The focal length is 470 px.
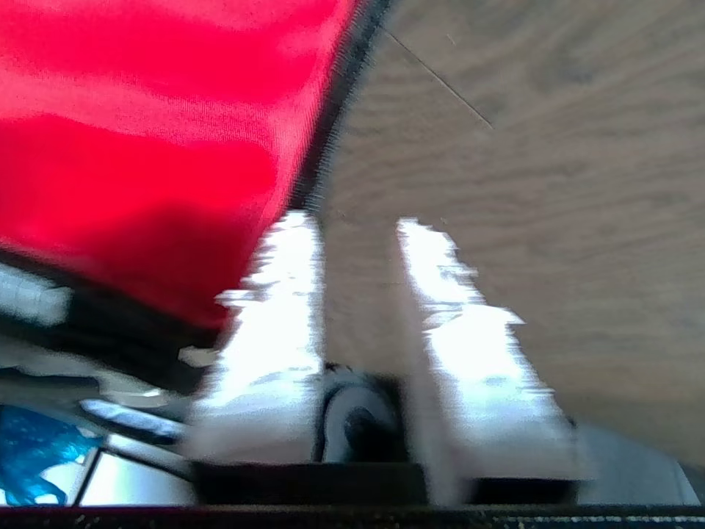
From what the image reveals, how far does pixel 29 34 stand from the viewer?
0.481ft

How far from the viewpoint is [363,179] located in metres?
0.30

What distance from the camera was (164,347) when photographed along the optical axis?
0.522 ft

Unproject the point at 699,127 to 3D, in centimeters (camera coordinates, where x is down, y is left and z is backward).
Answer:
(-6.3, -15.9, -23.0)

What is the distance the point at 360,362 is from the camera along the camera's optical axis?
54.6 cm

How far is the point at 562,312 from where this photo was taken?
0.38 metres

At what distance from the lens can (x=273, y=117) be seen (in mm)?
159

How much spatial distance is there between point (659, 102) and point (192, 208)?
0.21 metres

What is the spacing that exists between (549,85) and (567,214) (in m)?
0.09

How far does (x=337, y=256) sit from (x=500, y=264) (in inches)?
4.75

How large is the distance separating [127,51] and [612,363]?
17.49 inches

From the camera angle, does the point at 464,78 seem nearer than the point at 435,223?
Yes

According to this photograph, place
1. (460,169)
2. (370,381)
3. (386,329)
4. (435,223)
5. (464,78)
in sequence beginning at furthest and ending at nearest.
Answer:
(370,381), (386,329), (435,223), (460,169), (464,78)

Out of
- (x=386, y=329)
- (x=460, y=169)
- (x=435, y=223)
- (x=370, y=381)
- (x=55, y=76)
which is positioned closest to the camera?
(x=55, y=76)

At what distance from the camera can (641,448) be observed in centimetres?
46.7

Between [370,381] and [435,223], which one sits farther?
[370,381]

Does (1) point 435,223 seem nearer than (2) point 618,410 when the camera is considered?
Yes

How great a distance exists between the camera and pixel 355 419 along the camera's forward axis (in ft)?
1.78

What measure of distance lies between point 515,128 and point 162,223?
18.1cm

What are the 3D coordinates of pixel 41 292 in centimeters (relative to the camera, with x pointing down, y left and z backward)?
(1.0, 10.8, -15.3)

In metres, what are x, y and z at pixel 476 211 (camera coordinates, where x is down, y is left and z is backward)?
(-0.033, -0.077, -0.304)

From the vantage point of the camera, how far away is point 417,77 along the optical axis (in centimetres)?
23.3

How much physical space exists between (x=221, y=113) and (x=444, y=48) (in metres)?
0.12
